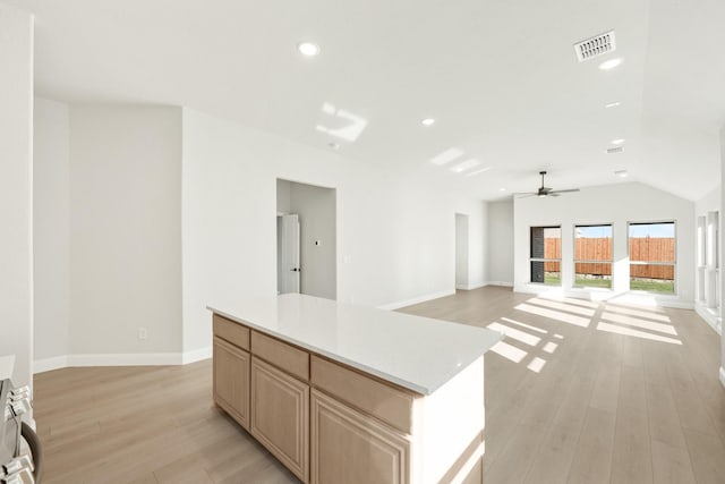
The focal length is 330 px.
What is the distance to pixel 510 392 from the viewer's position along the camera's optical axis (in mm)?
2938

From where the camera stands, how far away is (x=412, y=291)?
711cm

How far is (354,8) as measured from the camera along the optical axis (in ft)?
6.96

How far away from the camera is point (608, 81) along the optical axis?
2.95m

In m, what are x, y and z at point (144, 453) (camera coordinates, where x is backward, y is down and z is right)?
(-2.08, 1.34, -1.38)

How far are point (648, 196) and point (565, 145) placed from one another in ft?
14.1

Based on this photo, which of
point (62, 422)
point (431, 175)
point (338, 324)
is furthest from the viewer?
point (431, 175)

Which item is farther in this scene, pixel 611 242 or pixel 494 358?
pixel 611 242

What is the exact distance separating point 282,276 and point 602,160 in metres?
6.03

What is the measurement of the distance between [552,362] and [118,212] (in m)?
5.09

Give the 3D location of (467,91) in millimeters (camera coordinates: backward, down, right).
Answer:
(-3182, -1459, 1015)

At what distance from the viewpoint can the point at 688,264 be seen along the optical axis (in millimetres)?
6879

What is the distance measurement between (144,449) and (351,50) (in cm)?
316

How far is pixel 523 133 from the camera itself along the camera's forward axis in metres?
4.31

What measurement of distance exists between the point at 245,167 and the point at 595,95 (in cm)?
395

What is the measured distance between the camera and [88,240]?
3568 mm

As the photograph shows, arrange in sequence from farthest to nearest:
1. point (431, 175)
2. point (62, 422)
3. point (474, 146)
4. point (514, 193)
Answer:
point (514, 193) → point (431, 175) → point (474, 146) → point (62, 422)

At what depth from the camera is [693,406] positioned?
8.83 feet

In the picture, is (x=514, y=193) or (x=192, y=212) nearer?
(x=192, y=212)

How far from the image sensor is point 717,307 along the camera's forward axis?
564 cm

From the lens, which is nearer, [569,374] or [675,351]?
[569,374]

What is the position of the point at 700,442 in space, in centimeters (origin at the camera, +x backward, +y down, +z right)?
(-220, 134, 226)

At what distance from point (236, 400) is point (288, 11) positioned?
2.65 meters
